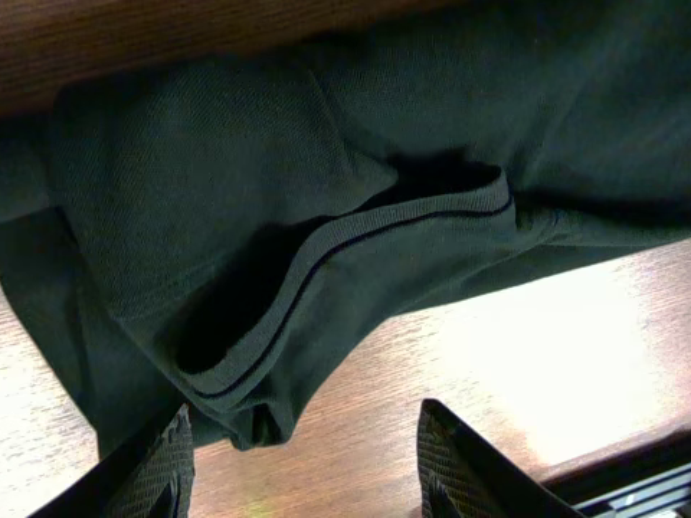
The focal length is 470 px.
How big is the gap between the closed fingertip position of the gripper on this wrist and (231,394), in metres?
0.07

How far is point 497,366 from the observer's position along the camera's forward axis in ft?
0.97

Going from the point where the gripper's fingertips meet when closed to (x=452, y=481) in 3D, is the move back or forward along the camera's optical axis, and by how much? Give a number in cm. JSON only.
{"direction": "back", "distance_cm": 2.0}

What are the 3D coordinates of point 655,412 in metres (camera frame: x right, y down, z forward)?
(0.236, 0.117, 0.373)

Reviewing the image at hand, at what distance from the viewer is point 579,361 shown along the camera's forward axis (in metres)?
0.32

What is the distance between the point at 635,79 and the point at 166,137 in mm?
205

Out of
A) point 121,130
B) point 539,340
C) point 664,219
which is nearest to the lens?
point 121,130

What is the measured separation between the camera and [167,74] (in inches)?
5.14

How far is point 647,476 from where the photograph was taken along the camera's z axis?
37.9 centimetres

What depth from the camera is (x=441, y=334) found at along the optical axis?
0.27 metres

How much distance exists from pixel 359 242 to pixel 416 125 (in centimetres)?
4.7

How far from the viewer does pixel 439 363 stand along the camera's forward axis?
0.28 metres

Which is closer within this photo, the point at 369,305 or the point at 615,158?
the point at 369,305

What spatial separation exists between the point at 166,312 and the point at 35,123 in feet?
0.23

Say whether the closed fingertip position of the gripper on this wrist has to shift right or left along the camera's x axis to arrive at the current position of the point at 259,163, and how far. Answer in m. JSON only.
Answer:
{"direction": "left", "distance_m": 0.019}

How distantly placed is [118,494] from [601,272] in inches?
11.35

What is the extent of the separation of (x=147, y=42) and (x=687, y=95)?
240 millimetres

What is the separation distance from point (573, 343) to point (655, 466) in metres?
0.17

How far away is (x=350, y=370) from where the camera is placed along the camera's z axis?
0.26 m

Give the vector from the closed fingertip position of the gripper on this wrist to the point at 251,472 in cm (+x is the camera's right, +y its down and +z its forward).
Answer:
(-4.8, 9.3, 17.9)

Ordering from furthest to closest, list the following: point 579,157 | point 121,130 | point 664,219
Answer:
point 664,219 > point 579,157 > point 121,130

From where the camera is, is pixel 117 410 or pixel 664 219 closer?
pixel 117 410

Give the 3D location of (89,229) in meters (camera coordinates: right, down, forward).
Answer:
(-0.078, -0.009, 0.136)

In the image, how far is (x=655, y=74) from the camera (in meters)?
0.22

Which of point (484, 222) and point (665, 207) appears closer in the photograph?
point (484, 222)

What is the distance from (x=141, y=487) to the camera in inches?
2.61

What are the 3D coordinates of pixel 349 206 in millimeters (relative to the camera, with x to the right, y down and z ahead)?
(1, -19, 168)
